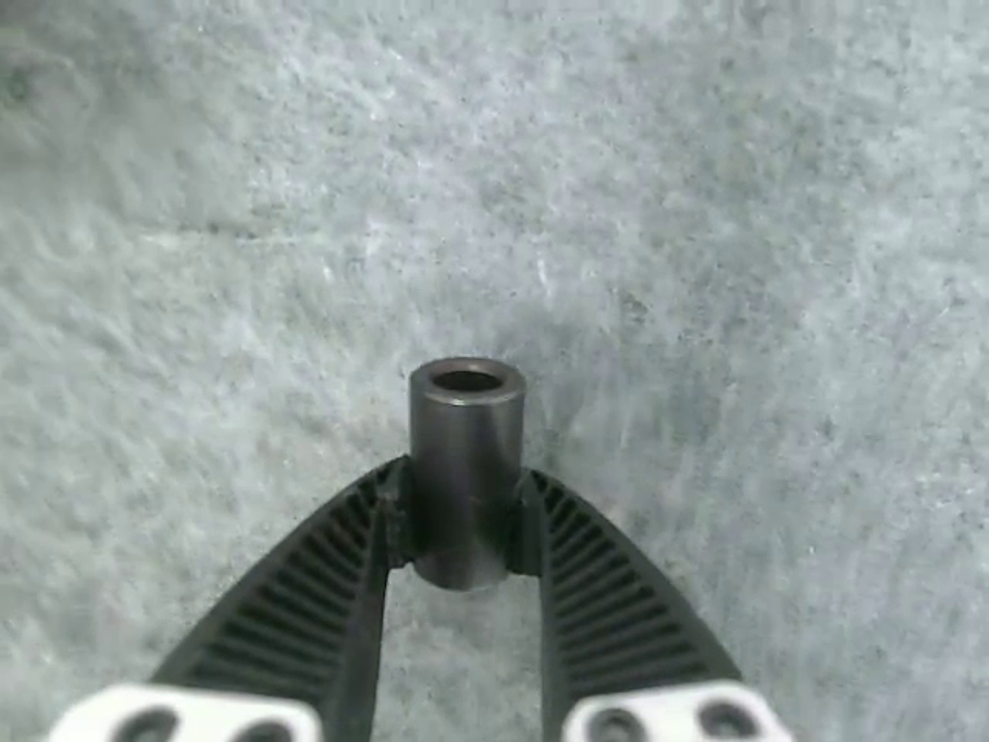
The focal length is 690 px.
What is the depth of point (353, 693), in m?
0.085
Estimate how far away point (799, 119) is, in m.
0.173
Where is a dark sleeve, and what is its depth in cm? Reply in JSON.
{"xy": [465, 466], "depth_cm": 11.4}
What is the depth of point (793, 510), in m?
0.158
